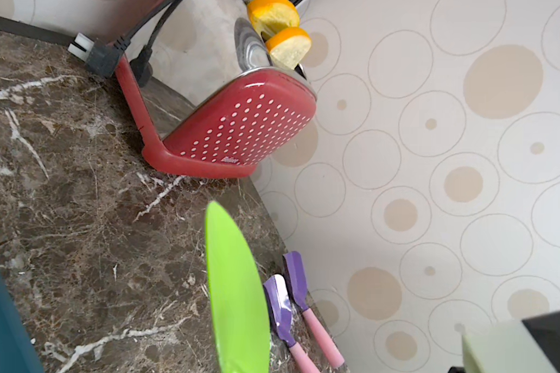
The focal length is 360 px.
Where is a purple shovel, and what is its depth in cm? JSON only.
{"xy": [297, 277], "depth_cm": 65.3}
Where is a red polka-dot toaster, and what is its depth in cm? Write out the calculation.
Pixel: (218, 108)
Edge pixels: (144, 141), (265, 47)
Span in pixels = √((265 − 144)² + (141 − 47)²) = 153 px
Physical span ≈ 18.0 cm
Depth = focal length × physical span ÷ span in pixels = 360 × 18.0 ÷ 153 = 42.4 cm
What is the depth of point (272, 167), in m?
0.775
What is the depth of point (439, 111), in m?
0.633
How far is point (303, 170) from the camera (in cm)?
75.1
